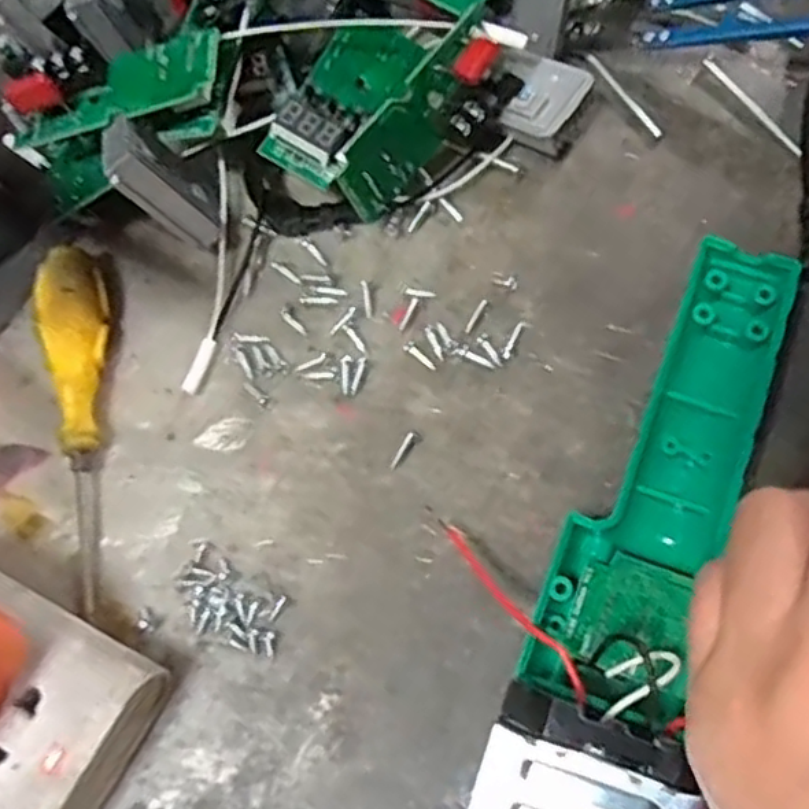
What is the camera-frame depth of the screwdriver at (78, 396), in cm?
28.5
